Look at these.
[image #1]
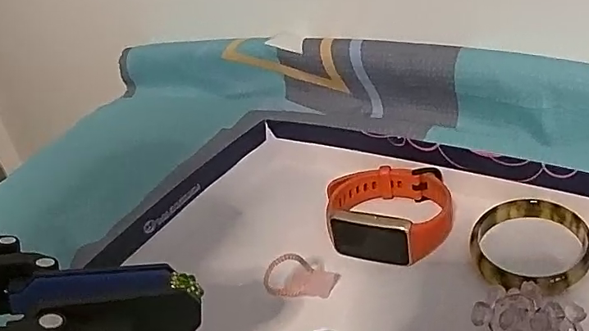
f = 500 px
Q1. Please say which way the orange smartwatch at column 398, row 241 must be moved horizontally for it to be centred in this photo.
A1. left

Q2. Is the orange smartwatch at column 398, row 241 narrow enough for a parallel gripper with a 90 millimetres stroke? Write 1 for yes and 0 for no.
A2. 1

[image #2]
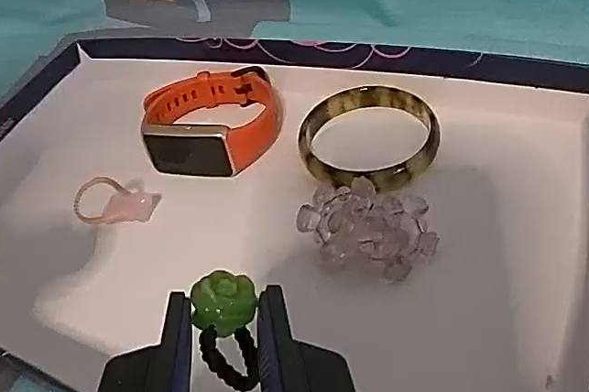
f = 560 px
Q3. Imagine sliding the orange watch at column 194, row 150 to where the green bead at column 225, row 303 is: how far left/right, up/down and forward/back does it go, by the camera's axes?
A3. right 12 millimetres; down 37 millimetres; back 127 millimetres

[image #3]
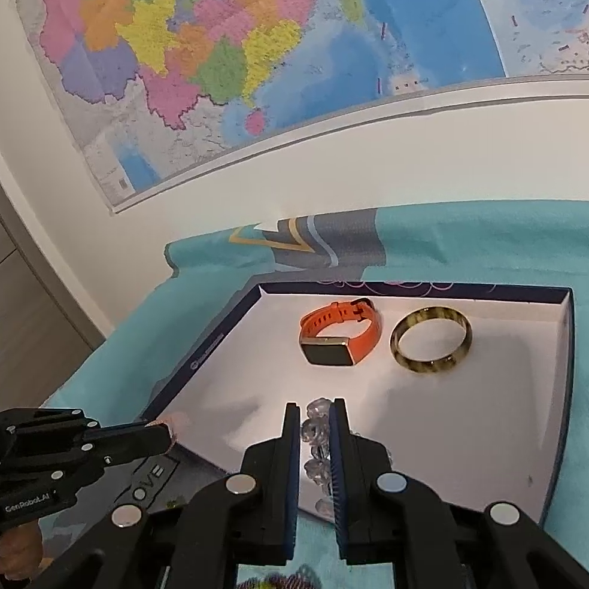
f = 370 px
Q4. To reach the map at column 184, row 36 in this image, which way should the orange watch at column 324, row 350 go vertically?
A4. up

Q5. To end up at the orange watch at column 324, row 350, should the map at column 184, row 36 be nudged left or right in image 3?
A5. right

